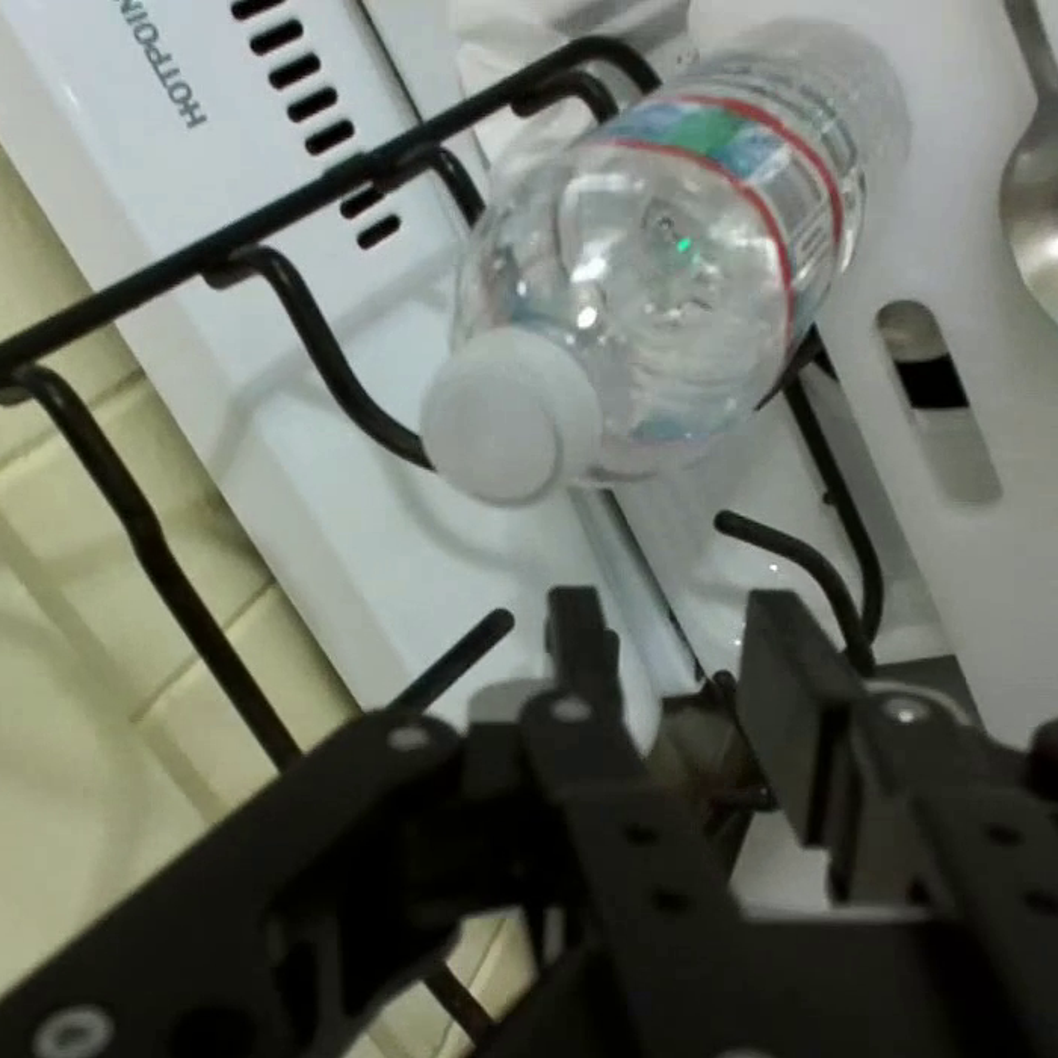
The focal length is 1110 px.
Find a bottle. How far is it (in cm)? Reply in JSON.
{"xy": [662, 247], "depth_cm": 19.8}
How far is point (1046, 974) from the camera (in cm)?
7.8
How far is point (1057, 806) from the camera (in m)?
0.116
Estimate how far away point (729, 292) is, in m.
0.201
